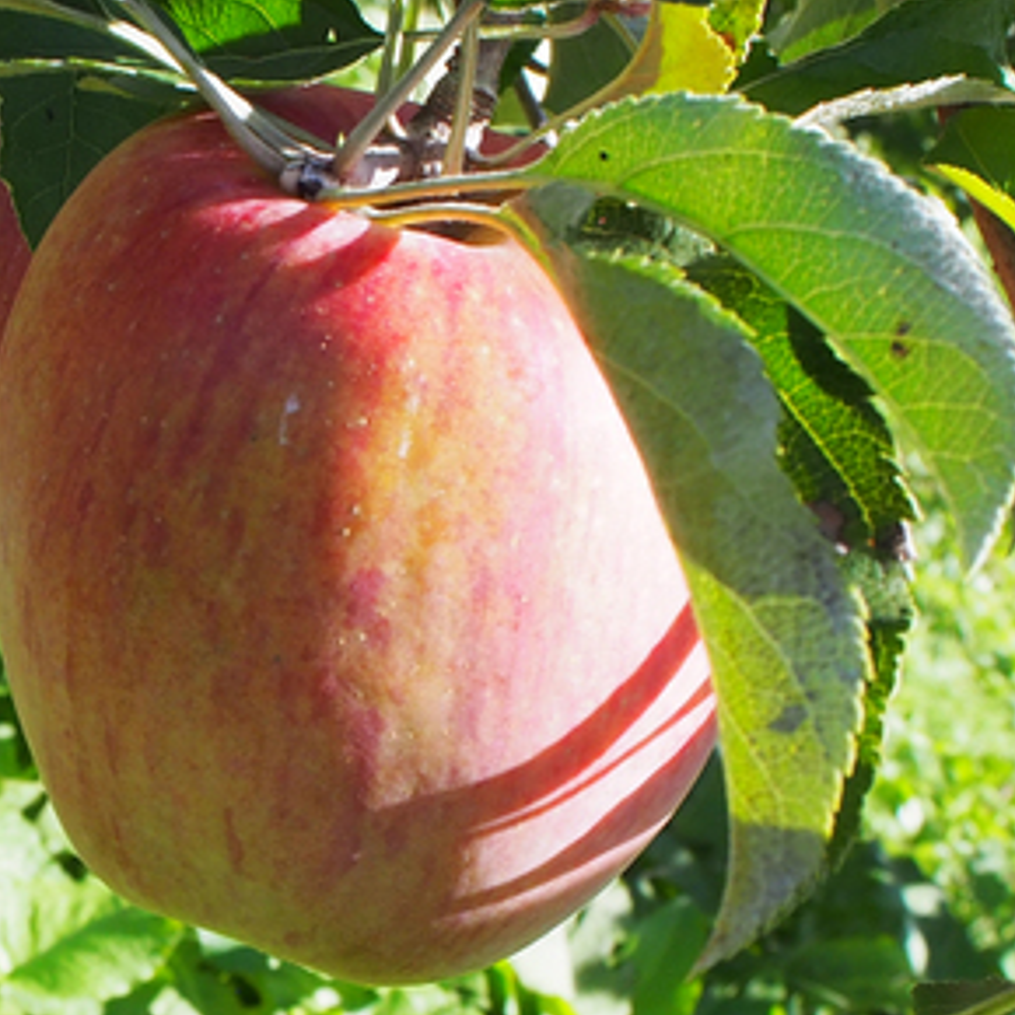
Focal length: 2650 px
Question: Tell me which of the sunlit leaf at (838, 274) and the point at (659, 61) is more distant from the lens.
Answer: point at (659, 61)

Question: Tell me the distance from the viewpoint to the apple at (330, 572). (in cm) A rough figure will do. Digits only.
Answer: 27

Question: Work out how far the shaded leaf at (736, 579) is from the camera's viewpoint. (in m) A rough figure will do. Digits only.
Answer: 0.23

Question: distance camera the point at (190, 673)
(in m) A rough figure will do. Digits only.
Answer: 0.27

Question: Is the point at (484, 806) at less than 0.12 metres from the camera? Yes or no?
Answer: No

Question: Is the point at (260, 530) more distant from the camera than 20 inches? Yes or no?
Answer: No

